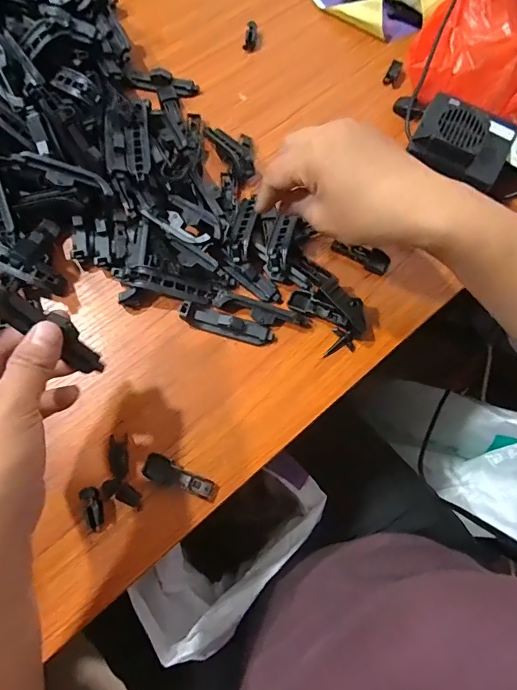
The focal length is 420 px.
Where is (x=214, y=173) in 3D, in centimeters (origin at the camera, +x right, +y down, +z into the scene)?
(-4.0, -15.7, 38.1)

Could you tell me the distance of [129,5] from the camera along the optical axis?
0.43 m

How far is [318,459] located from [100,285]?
0.949ft

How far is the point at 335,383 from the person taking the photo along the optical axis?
329 mm

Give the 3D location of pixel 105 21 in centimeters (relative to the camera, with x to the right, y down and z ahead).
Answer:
(-14.1, -29.8, 38.4)

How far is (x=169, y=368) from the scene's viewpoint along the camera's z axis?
327mm

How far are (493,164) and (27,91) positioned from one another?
0.37 m

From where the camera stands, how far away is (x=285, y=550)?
0.41m

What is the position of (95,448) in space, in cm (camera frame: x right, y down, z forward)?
(-12.0, 7.7, 30.8)

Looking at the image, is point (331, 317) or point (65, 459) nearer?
point (65, 459)

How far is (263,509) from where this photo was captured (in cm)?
49.4

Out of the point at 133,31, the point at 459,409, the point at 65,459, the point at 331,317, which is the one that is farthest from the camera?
the point at 459,409

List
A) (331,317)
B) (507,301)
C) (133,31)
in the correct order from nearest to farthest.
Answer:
(507,301) → (331,317) → (133,31)

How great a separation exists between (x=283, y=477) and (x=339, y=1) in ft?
1.68

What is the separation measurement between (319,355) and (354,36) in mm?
350

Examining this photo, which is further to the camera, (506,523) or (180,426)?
(506,523)

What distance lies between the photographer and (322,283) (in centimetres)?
34.0

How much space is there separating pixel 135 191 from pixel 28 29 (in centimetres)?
15.4

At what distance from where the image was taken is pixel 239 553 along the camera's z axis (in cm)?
46.6

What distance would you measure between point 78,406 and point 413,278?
298 millimetres

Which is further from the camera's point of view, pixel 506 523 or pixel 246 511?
pixel 506 523

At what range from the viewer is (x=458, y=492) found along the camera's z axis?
0.58m

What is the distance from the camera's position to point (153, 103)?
1.293ft
